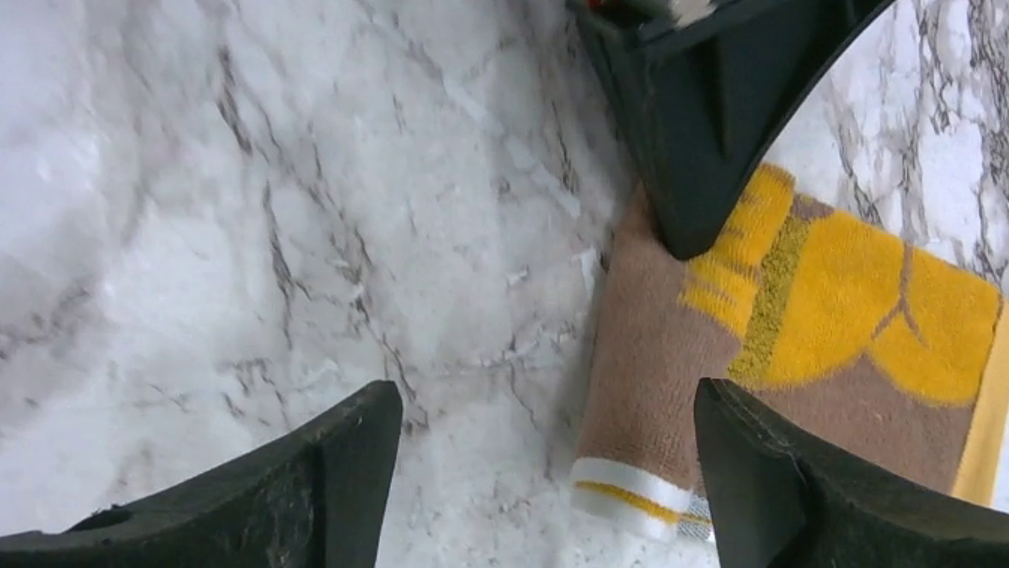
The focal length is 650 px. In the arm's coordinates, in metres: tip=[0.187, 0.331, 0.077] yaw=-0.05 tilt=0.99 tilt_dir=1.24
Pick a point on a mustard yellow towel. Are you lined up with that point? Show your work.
Mustard yellow towel: pixel (819, 313)
Spot straight below the gripper: (476, 379)
Gap right in the image: about 0.123 m
Gap up in the image: about 0.022 m
Image right, in the arm's axes = (cos(yaw), sin(yaw)) = (cos(-0.05), sin(-0.05)) = (0.999, -0.050)
Image up, in the arm's axes = (-sin(yaw), cos(yaw)) = (0.050, 0.999)
Move = gap right * image right + gap up * image up = 0.123 * (0.999, -0.050) + 0.022 * (0.050, 0.999) = (0.124, 0.016) m
Goal = tip + move = (0.187, 0.331) + (0.124, 0.016) = (0.311, 0.347) m
Length of the move = sqrt(0.124^2 + 0.016^2) = 0.125 m
Lined up (within 0.02 m)? 0.125 >= 0.02, so no
